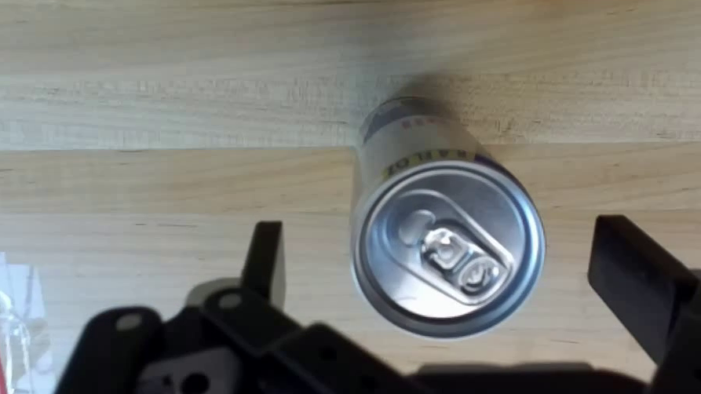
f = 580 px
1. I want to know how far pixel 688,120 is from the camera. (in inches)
Approximately 11.1in.
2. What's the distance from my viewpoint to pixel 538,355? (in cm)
Approximately 31.7cm.
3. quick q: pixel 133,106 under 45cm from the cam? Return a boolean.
True
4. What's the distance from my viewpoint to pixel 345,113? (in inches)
Approximately 11.2in.
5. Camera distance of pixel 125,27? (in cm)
Approximately 27.5cm.
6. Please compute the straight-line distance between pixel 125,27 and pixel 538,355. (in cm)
Approximately 27.3cm.
